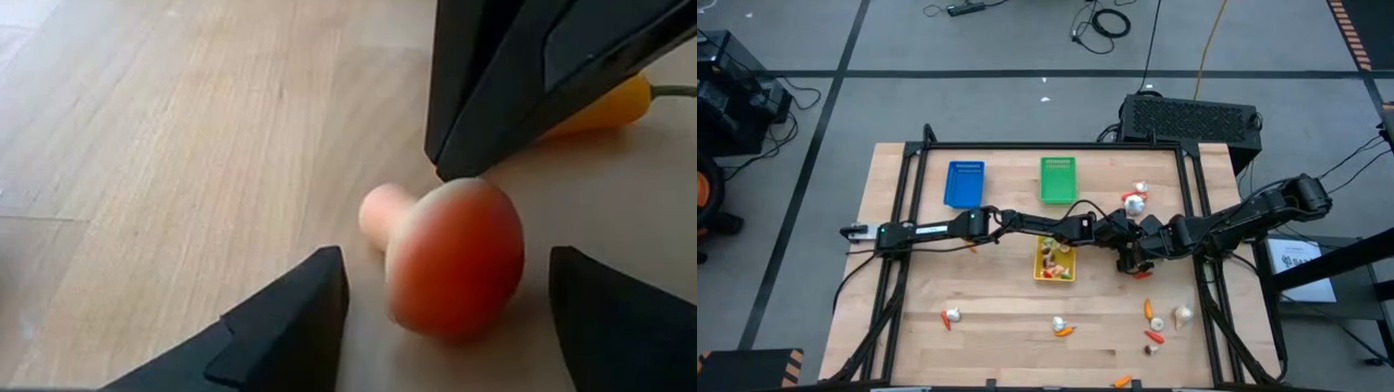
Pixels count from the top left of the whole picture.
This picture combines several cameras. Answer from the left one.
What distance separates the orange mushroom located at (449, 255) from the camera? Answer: 8.5 centimetres
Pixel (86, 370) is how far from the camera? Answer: 10.3 centimetres
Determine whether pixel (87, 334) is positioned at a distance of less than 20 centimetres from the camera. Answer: yes
